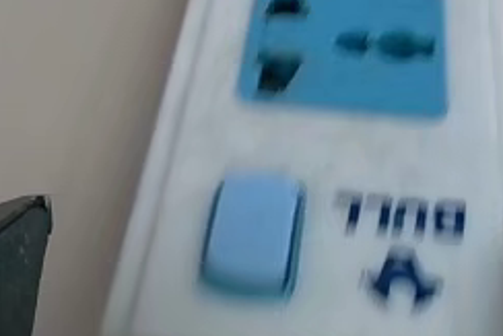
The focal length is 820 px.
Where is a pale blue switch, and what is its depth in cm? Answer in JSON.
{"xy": [250, 236], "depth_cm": 10.6}
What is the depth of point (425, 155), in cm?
11.8
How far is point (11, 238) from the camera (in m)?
0.091
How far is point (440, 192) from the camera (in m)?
0.113
